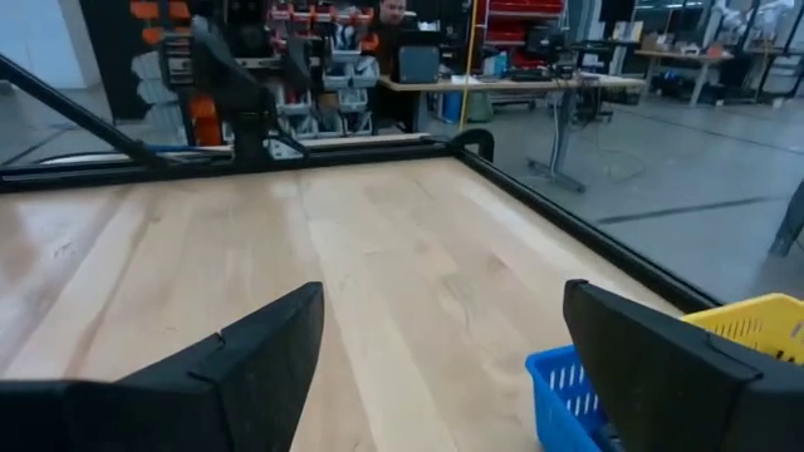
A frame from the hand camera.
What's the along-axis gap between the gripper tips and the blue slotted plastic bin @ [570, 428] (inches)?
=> 2.2 inches
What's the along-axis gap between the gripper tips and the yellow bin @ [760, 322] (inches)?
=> 5.9 inches
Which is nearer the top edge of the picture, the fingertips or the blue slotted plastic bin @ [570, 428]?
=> the fingertips
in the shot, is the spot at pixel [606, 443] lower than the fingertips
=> yes
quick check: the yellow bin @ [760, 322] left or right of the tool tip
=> right
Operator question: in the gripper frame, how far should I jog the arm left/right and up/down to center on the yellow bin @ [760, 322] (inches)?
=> 9.6 inches right; 4.3 inches down
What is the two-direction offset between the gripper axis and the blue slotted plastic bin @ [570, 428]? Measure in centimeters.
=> 7.1 centimeters right; 10.7 centimeters down
